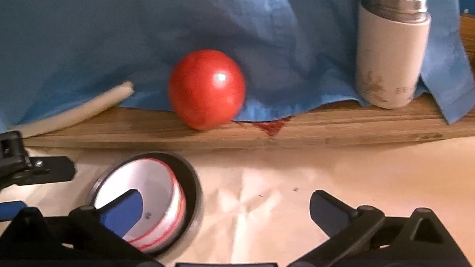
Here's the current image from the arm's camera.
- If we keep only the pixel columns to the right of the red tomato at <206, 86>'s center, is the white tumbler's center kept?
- Yes.
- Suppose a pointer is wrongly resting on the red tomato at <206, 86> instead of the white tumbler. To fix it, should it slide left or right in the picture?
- Right.
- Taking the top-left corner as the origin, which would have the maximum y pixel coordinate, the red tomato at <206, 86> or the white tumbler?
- The red tomato.
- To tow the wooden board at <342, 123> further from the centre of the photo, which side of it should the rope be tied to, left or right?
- Right.
